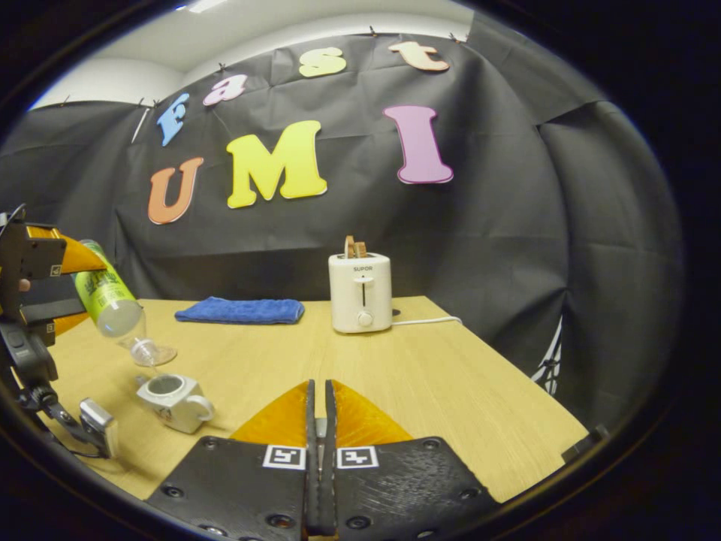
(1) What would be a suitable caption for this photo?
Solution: A robot gripper faces a wooden table with household items in front of a black curtain decorated with colorful letters.
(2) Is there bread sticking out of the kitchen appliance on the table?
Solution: Yes, there is.
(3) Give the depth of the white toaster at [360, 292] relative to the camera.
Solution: 45.0cm
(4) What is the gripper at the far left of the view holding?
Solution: A bottle with a green label
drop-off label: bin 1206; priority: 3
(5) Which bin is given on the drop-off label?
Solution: Bin 1206
